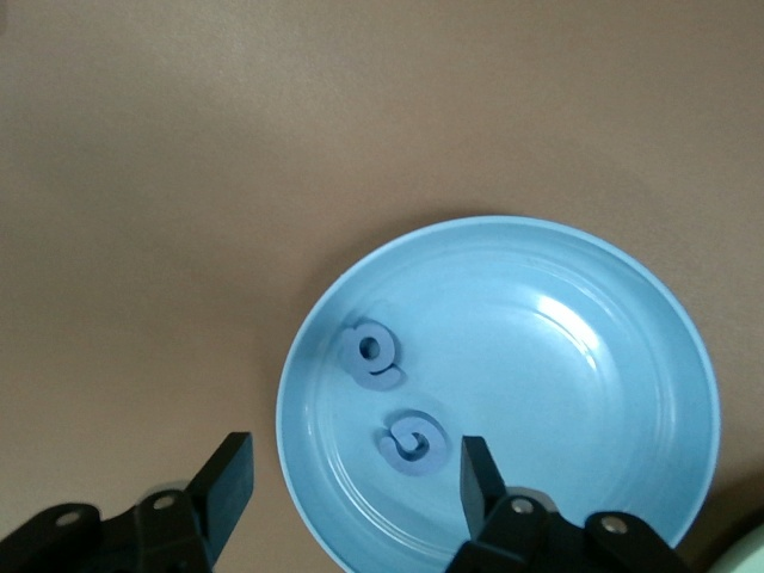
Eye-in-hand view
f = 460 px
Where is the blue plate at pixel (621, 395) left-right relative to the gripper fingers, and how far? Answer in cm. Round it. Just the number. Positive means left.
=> -12
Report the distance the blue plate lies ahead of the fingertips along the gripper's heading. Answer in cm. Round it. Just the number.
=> 6
